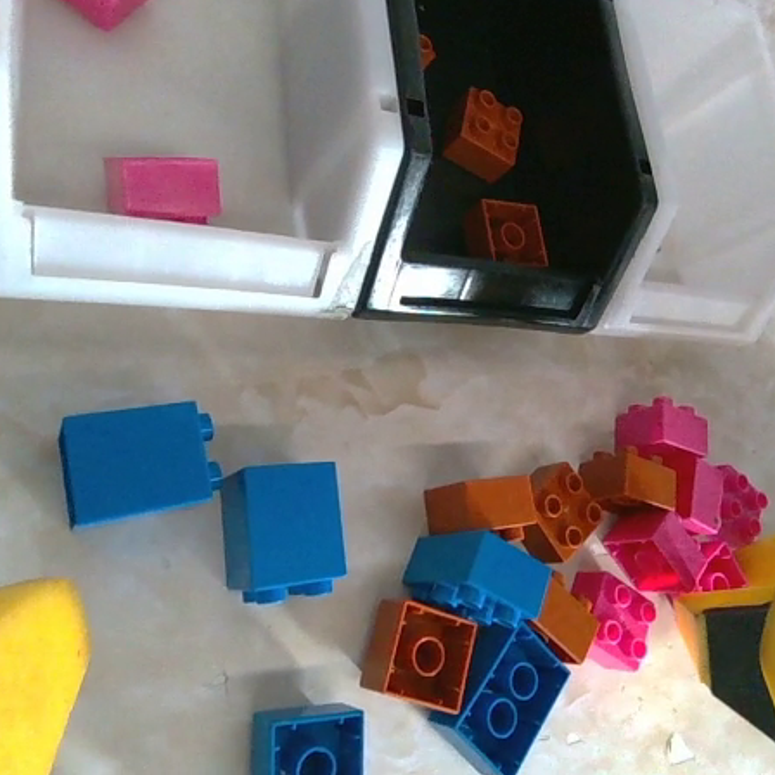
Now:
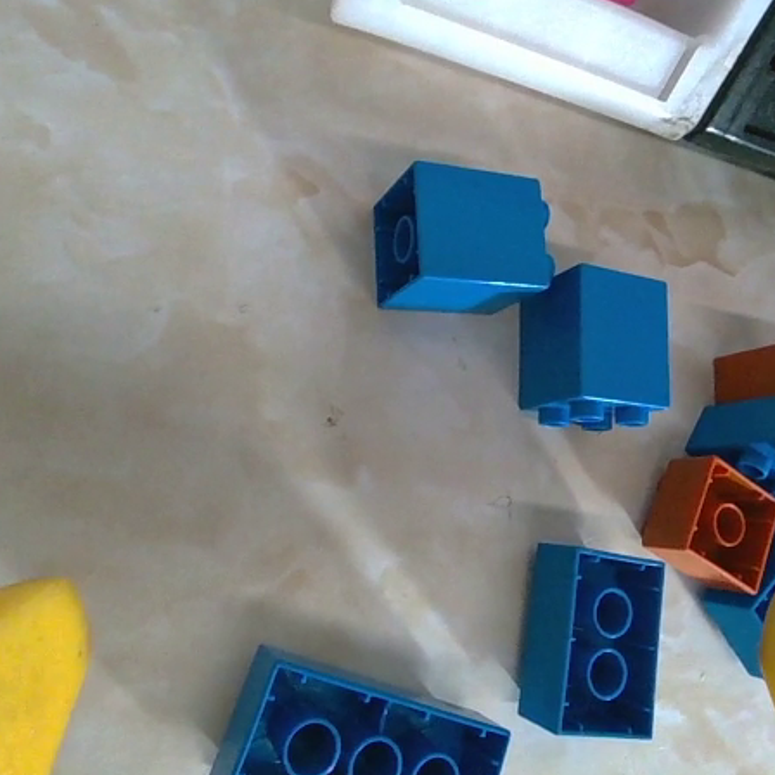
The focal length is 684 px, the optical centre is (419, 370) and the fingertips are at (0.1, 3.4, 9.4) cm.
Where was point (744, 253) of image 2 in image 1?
[447, 385]
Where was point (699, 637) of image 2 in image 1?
[433, 751]
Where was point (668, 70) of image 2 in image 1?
[314, 272]
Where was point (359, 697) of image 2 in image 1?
out of view
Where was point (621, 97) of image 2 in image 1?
[279, 302]
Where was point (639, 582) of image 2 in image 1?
[343, 732]
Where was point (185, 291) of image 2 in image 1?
out of view
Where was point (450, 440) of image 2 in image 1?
[158, 638]
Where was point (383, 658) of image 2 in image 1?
out of view
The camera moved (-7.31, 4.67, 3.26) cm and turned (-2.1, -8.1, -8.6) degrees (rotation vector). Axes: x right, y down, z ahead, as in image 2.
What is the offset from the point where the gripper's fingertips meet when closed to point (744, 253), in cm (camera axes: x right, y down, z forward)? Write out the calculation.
In image 1: (447, 385)
Lens distortion: small
Without the rotation = (447, 385) rotated by (2.1, 8.1, 8.6) degrees = (544, 371)
Shift in x = 544 - 744 = -200 px
Pixels from centre = 544 - 419 = 125 px
Depth = (focal length * move right - pixels from centre * move ahead) / shift = (684 * (-7.31) - 125 * 3.26) / (-200) = (-5000.04 - 407.5) / (-200) = -5407.54 / (-200) = 27.0 cm
Right of the camera = (x - centre x) * depth / focal length = (744 - 419) * 27.0 / 684 = 12.8 cm
Down from the camera = (y - centre y) * depth / focal length = (253 - 370) * 27.0 / 684 = -4.6 cm
Offset = (right, down, depth) - fingertips = (12.8, -4.6, 27.0) - (0.1, 3.4, 9.4) = (12.7, -8.0, 17.6) cm
If I closed now, would that point be between the fingertips? no
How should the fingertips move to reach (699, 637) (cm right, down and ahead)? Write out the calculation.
In image 1: (433, 751)
Lens distortion: small
Without the rotation = (433, 751) rotated by (2.1, 8.1, 8.6) degrees = (474, 726)
Shift in x = 474 - 699 = -225 px
Pixels from centre = 474 - 419 = 55 px
Depth = (focal length * move right - pixels from centre * move ahead) / shift = (684 * (-7.31) - 55 * 3.26) / (-225) = (-5000.04 - 179.3) / (-225) = -5179.34 / (-225) = 23.0 cm
Right of the camera = (x - centre x) * depth / focal length = (699 - 419) * 23.0 / 684 = 9.4 cm
Down from the camera = (y - centre y) * depth / focal length = (637 - 370) * 23.0 / 684 = 9.0 cm
Offset = (right, down, depth) - fingertips = (9.4, 9.0, 23.0) - (0.1, 3.4, 9.4) = (9.3, 5.6, 13.6) cm
If I closed now, would that point be between the fingertips? no
